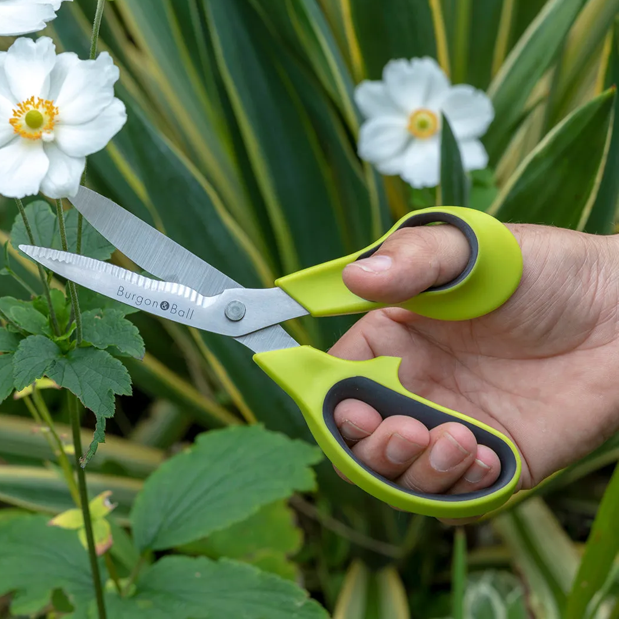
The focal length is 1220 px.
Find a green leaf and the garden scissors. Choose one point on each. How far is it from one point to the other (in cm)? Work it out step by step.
Green leaf: pixel (219, 483), depth ≈ 60.4 cm
Garden scissors: pixel (313, 298), depth ≈ 53.3 cm
Gap across the image ≈ 10.5 cm
Depth gap = 60.4 - 53.3 = 7.1 cm
Total distance = √(gap across the image² + depth gap²) = √(10.5² + 7.1²) = 12.7 cm
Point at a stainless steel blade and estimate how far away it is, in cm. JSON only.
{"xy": [173, 295], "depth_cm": 50.3}
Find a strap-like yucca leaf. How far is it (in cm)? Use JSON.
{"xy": [561, 170], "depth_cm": 69.0}
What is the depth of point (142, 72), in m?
0.89
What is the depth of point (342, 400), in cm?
55.0
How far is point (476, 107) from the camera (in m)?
0.78
